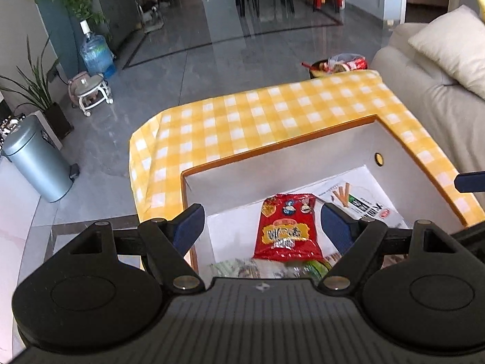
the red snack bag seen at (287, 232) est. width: 78 millimetres
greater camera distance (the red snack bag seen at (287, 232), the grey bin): The grey bin
